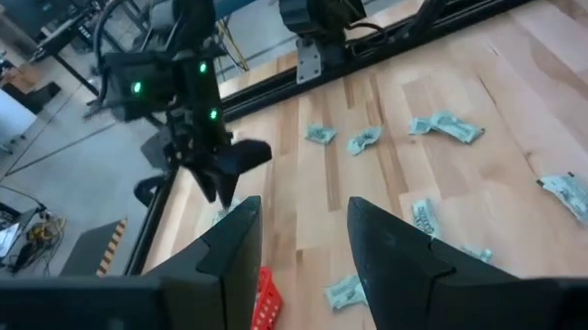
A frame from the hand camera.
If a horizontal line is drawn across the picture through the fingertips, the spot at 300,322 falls below it.
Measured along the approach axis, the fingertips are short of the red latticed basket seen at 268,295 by 157 mm.
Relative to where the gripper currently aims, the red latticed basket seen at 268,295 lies 19 mm left and 187 mm down.
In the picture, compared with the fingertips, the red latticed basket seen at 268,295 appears lower.
